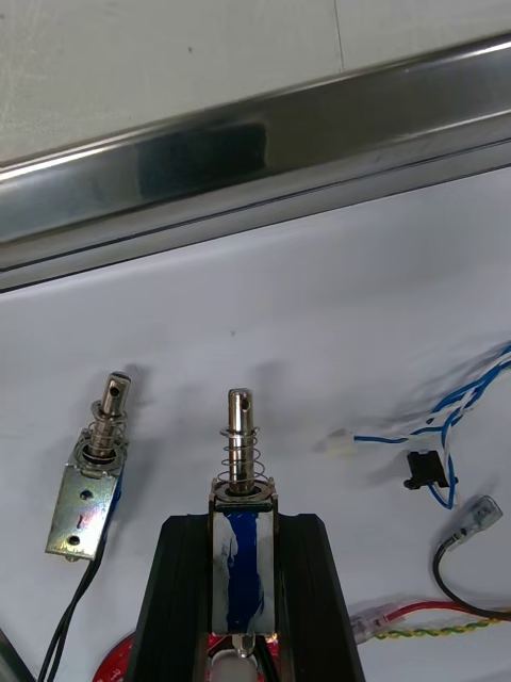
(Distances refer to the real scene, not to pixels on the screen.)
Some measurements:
<question>How far off is point 164,214 from point 359,343?</question>
<answer>6.4 cm</answer>
<question>How far off is point 311,338 from point 22,195?</question>
<answer>7.3 cm</answer>
<question>How far off is point 100,224 from point 214,218?</question>
<answer>2.4 cm</answer>
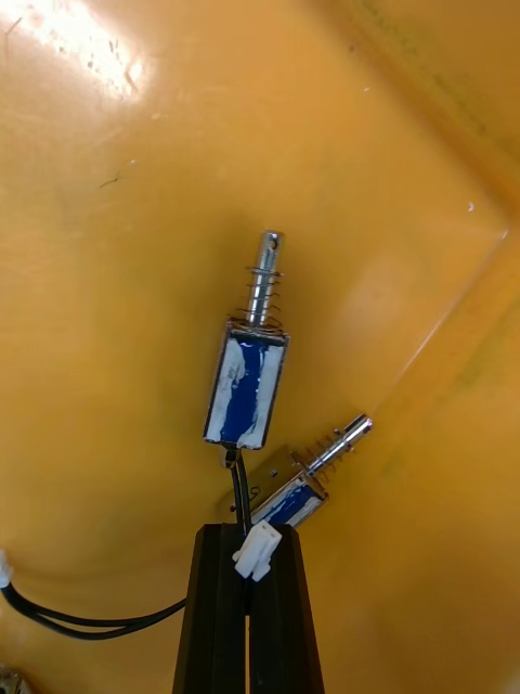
<question>How far off is point 432,128 from point 30,512?</question>
<answer>14.5 cm</answer>
<question>How far off is point 408,78 from point 131,278?</question>
<answer>7.9 cm</answer>
<question>How far off is point 208,153 from point 392,515?</question>
<answer>10.4 cm</answer>
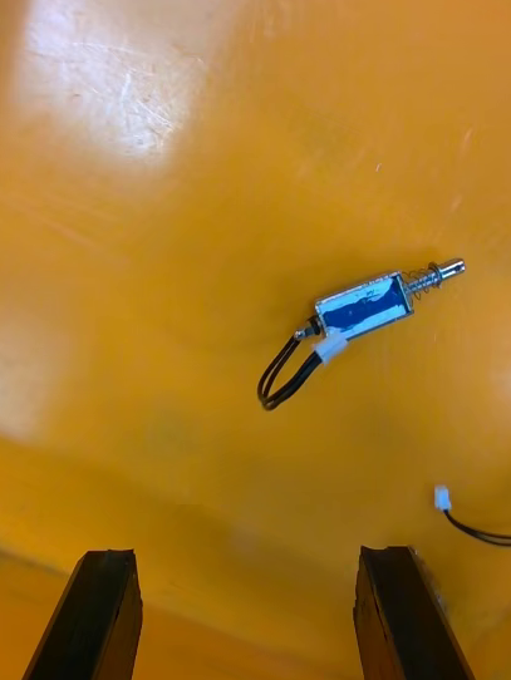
<question>How far off is point 442,84 from point 225,348?</question>
<answer>11.1 cm</answer>
<question>How far off is point 162,90 from point 279,577?</question>
<answer>19.5 cm</answer>
<question>How far off is point 418,118 from point 433,38?</question>
<answer>2.3 cm</answer>
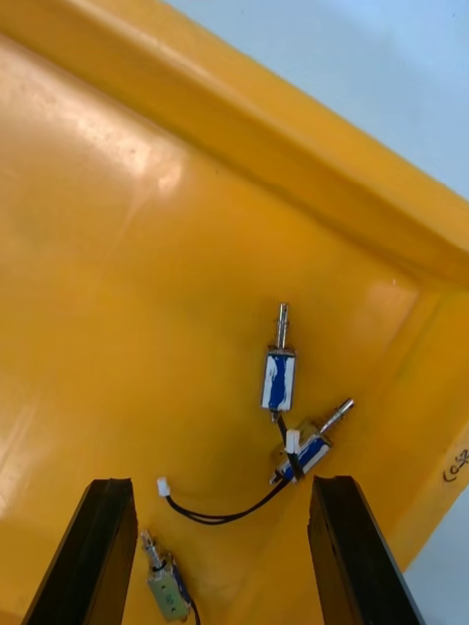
<question>How far off is point 441,197 from point 393,235?</question>
<answer>3.0 cm</answer>
<question>How far off is point 102,339 from point 329,114?</question>
<answer>14.1 cm</answer>
<question>How far off is point 395,115 from point 142,16?</question>
<answer>13.3 cm</answer>
